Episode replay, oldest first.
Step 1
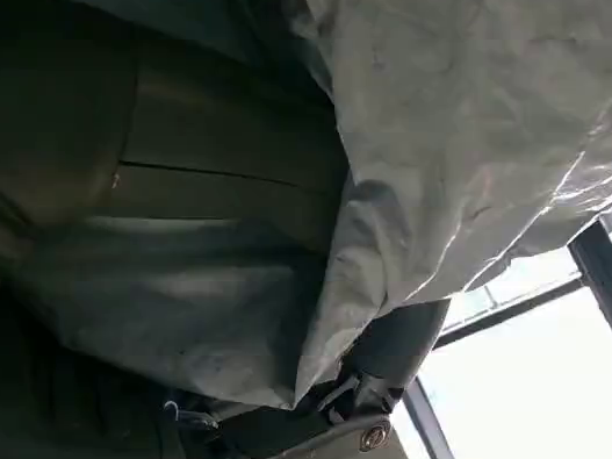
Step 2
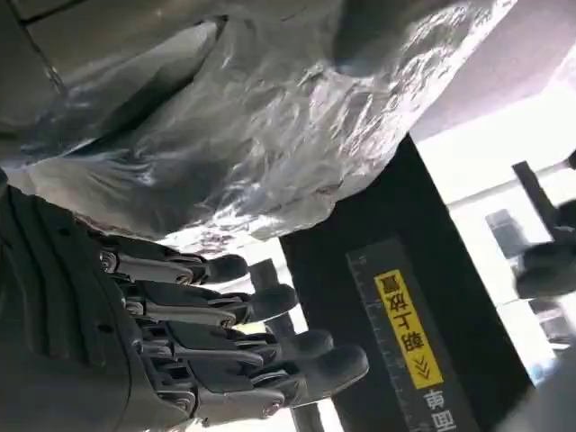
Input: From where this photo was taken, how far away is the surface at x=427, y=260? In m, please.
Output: Its depth is about 0.30 m.
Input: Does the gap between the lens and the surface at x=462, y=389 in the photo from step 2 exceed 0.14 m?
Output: Yes
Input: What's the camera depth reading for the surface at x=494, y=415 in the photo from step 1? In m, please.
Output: Roughly 2.41 m.
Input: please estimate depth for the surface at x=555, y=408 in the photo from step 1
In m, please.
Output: The surface at x=555, y=408 in the photo from step 1 sits about 2.22 m away.
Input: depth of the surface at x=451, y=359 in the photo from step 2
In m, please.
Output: Maybe 0.28 m.
